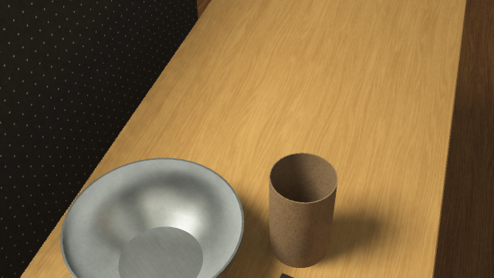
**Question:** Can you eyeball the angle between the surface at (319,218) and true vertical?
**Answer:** 0°

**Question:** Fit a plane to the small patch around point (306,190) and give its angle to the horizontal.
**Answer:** 89°

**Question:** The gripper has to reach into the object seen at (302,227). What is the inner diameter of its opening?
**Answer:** 81 millimetres

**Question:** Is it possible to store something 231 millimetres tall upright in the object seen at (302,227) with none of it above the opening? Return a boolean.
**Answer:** false

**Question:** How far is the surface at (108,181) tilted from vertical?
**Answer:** 10°

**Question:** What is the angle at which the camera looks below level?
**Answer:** 44°

